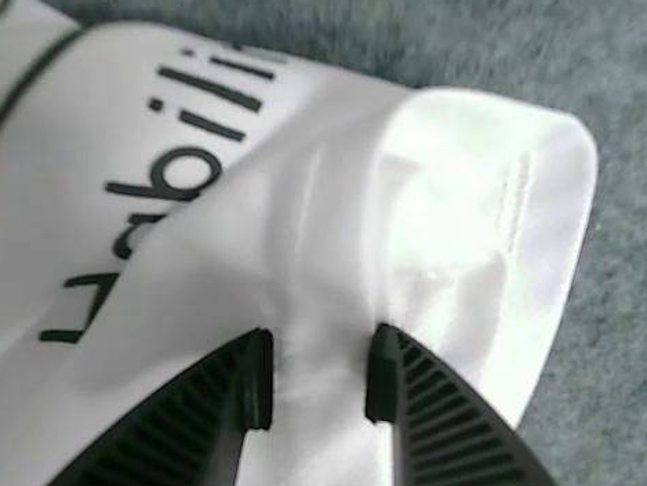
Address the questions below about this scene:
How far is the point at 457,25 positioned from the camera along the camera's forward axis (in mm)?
152

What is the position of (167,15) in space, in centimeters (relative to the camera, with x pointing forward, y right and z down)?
(15.7, -3.9, -5.7)

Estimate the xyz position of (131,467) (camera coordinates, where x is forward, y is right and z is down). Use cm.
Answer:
(8.7, -2.6, 3.1)

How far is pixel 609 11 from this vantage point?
0.150 metres

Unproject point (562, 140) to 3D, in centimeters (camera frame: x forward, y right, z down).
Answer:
(14.6, 5.7, -2.5)

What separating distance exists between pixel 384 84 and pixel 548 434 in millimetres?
94

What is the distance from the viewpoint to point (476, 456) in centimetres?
8.9

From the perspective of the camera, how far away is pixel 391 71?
0.153 metres

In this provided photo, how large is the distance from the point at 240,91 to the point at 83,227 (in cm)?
4.8

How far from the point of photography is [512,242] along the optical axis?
14.9 cm

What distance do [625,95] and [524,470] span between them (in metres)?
0.104

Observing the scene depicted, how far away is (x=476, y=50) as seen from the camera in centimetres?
15.2

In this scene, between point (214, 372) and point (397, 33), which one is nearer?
point (214, 372)

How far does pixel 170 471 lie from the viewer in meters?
0.088

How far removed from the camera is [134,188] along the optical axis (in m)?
0.144

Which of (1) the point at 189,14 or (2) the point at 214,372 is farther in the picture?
(1) the point at 189,14

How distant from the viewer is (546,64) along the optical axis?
15.1 centimetres

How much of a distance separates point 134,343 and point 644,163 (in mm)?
129

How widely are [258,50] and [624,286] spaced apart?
4.21 inches

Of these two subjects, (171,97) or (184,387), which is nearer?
(184,387)

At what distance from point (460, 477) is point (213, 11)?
0.123 meters
